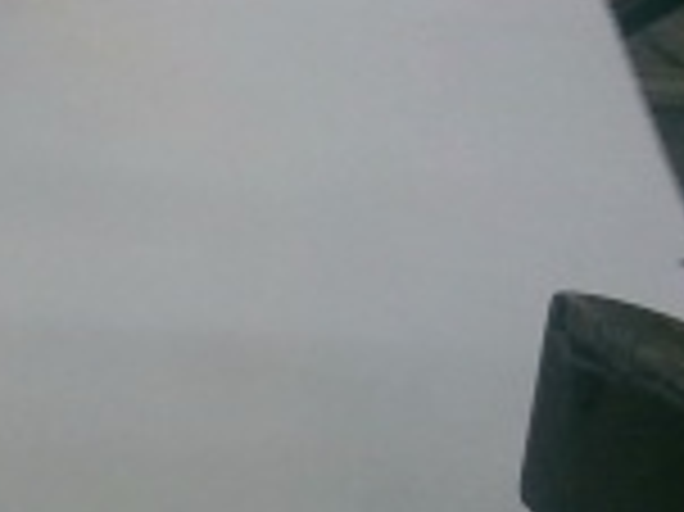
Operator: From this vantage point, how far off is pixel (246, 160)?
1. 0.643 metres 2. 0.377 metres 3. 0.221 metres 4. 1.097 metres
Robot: 3.
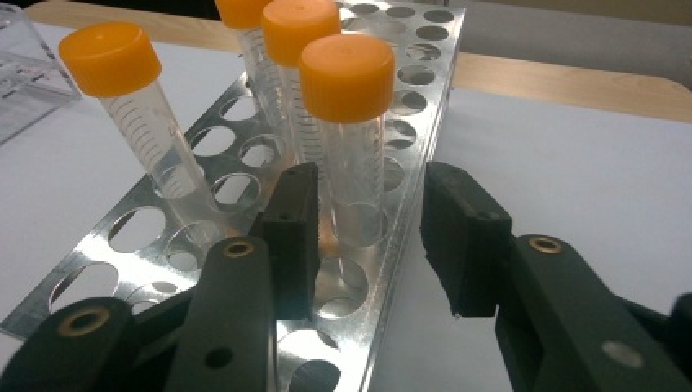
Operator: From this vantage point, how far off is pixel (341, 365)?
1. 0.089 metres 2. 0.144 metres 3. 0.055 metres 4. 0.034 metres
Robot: 1.
